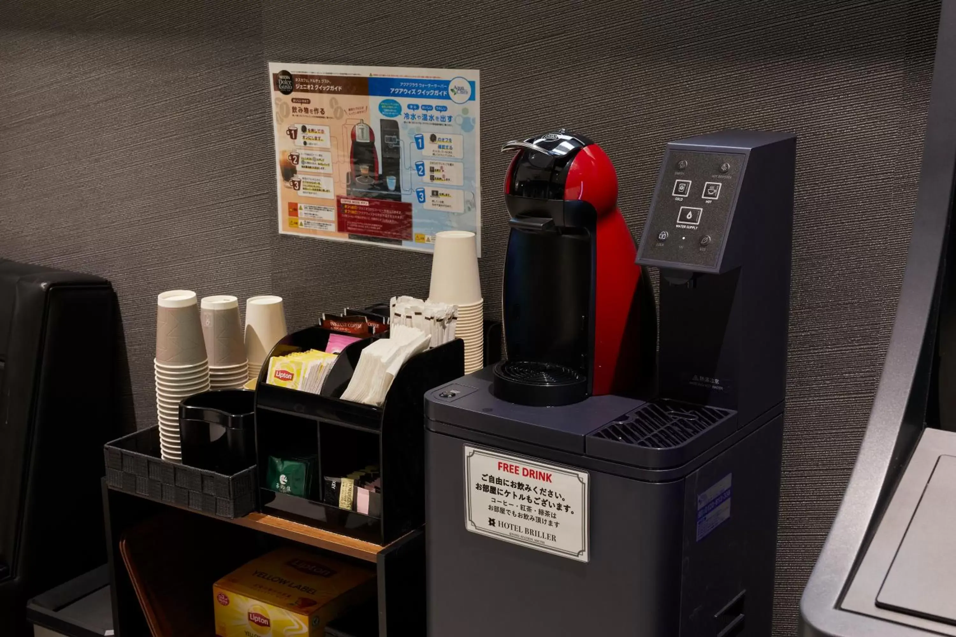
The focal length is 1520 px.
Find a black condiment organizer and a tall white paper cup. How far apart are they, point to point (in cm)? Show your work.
Black condiment organizer: at (353, 436), depth ≈ 187.4 cm
Tall white paper cup: at (455, 268), depth ≈ 196.9 cm
Difference across the image ≈ 24.4 cm
Depth difference = 196.9 - 187.4 = 9.5 cm
Straight-line distance = √(difference across the image² + depth difference²) = √(24.4² + 9.5²) = 26.2 cm
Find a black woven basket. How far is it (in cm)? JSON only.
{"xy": [176, 478], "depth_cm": 194.2}
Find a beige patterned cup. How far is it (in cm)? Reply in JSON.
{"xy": [179, 329], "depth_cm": 201.7}
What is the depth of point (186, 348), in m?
2.022
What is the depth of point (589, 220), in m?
1.656
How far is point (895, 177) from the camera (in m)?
1.744
